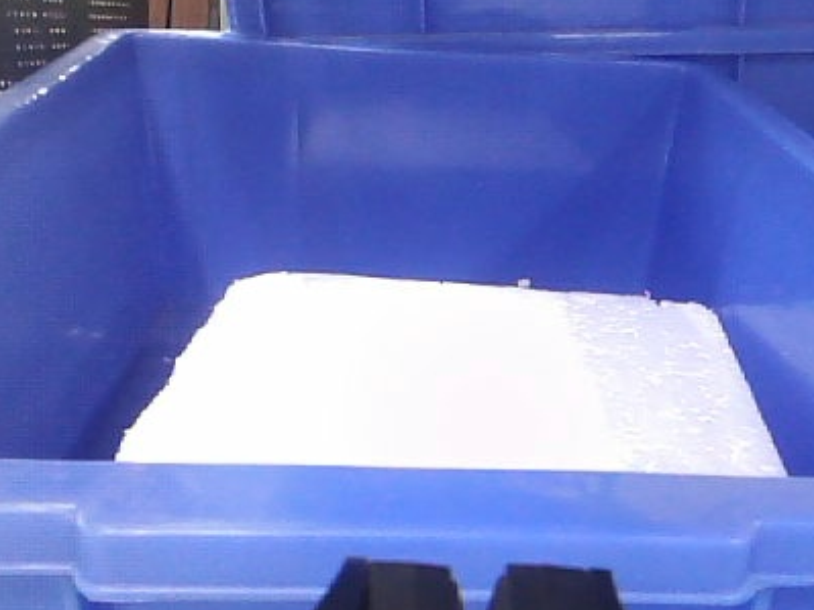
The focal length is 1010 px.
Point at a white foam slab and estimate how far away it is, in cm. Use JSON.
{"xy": [449, 374], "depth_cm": 43.1}
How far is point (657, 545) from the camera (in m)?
0.181
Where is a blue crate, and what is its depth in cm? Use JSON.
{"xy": [429, 529], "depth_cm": 17.4}
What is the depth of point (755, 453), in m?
0.389
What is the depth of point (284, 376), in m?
0.420
